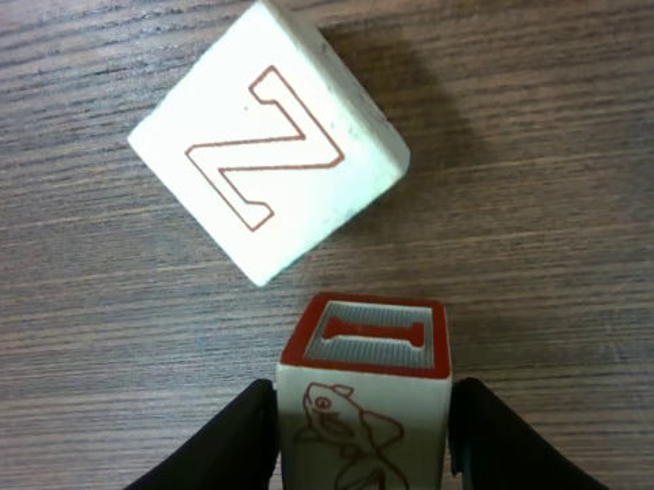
> Estimate how far from the lens the cream cube near <267, 142> is.
I'd say 2.4 inches.
> How big is the sideways gap from the hand to the cream cube near <267, 142>, and which way?
0.5 inches left to line up with the cream cube near <267, 142>.
> For pointing straight at the cream cube near <267, 142>, is the needed shift up or down in the camera frame?
Direction: up.
